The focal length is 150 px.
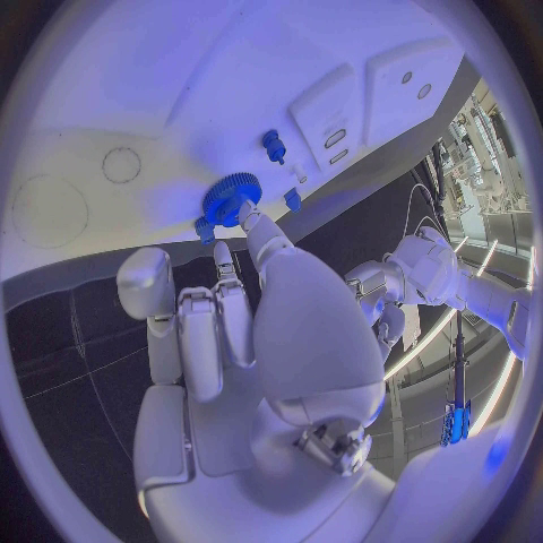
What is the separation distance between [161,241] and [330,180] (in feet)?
0.86

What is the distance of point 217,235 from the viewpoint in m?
0.22

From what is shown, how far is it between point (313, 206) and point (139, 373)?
0.77 metres

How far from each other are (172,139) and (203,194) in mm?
60

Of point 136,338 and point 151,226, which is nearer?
point 151,226

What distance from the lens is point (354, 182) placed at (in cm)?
28.9

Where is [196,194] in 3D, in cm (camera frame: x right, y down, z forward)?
(-6.2, -5.5, 12.1)

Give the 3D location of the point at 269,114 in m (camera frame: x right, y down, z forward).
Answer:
(0.003, -0.086, 0.084)

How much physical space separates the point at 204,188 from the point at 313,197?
0.21 m

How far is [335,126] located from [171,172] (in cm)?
13.7

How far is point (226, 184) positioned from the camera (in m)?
0.12

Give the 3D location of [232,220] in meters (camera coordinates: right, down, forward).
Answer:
(-0.035, -0.042, 0.151)

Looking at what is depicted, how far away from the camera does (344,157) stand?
0.512ft

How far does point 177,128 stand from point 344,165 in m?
0.22

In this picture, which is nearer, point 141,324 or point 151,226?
point 151,226

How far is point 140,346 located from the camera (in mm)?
481

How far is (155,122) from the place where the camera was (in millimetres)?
52

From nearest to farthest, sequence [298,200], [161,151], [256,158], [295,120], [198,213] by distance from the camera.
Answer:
1. [161,151]
2. [295,120]
3. [256,158]
4. [198,213]
5. [298,200]

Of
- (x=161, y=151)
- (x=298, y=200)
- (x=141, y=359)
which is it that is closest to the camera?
(x=161, y=151)

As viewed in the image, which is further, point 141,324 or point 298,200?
point 141,324

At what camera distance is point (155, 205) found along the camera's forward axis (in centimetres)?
10.2

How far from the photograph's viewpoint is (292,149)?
12.7 cm

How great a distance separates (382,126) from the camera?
115mm
